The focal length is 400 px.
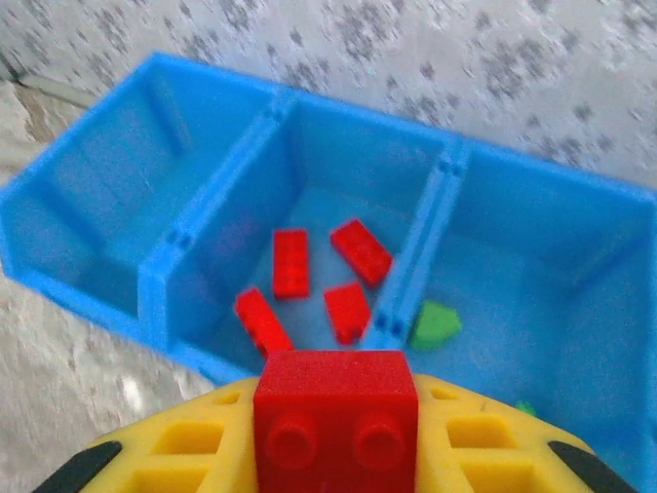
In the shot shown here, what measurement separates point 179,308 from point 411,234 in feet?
0.558

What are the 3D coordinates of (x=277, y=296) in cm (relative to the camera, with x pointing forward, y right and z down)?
(35.8, -4.7, 4.4)

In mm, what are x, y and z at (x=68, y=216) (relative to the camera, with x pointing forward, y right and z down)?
(350, -231, -27)

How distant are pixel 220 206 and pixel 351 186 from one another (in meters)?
0.159

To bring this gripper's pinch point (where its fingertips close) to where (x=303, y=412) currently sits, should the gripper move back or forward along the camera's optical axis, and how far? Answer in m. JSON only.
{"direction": "back", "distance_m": 0.022}

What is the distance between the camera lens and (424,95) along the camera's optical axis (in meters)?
0.330

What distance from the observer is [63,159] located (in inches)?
12.96

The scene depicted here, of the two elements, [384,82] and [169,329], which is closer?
[169,329]

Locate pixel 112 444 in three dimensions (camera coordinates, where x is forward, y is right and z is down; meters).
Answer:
(0.063, -0.035, 0.031)

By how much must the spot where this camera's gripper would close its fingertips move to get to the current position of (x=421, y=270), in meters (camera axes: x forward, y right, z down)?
(0.164, 0.058, -0.020)

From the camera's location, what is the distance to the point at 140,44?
43.3 centimetres

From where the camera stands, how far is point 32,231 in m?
0.325

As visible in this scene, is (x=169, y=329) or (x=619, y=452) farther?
(x=169, y=329)

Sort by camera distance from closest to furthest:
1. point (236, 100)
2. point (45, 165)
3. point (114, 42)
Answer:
point (45, 165) < point (236, 100) < point (114, 42)

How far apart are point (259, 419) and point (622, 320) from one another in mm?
285

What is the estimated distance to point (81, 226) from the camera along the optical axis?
36.8 centimetres

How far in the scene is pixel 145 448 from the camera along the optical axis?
0.204 ft

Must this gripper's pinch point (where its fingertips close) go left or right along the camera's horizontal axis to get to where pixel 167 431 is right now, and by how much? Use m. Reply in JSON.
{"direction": "left", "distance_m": 0.029}

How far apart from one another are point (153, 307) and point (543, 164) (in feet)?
0.986

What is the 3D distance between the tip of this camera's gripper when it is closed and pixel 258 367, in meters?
0.258

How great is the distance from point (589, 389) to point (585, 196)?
0.457ft

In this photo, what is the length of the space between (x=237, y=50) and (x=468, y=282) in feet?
1.013

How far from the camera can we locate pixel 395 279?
25.4 centimetres

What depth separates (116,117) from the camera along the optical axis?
1.196 feet

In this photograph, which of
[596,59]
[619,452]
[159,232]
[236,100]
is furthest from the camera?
[159,232]

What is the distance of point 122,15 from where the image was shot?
0.409m

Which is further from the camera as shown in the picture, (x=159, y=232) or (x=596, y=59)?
(x=159, y=232)
